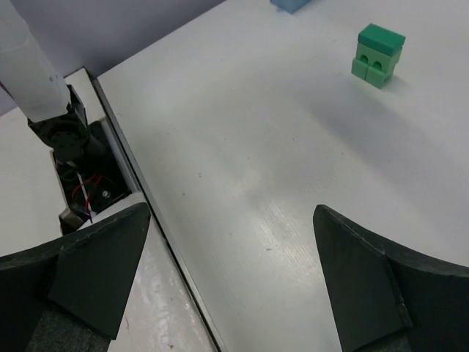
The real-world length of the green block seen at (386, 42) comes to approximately 6.3cm.
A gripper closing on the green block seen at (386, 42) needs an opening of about 3.2cm.
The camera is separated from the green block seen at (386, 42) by 41.2cm.
